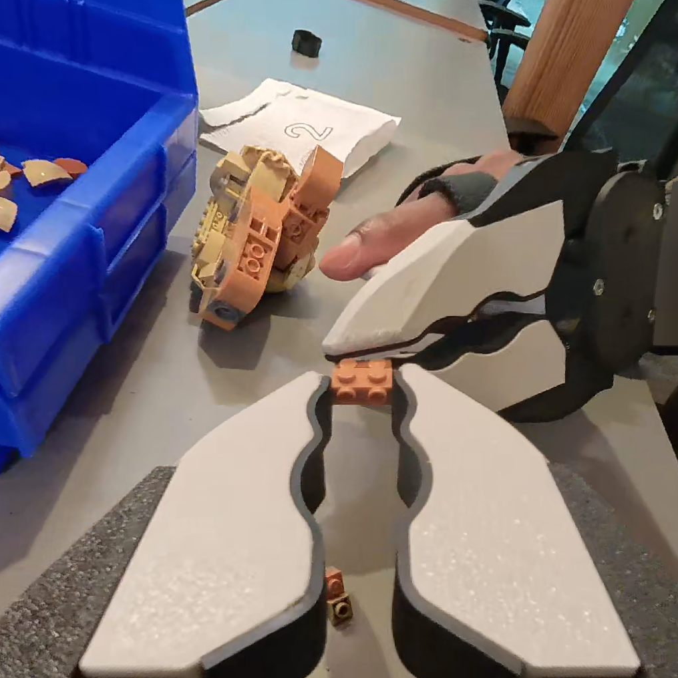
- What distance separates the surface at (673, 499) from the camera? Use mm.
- around 261mm
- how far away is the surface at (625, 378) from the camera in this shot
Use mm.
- around 337mm
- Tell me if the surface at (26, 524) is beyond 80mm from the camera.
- yes
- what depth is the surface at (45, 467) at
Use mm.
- around 197mm
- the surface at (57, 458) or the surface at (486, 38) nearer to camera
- the surface at (57, 458)
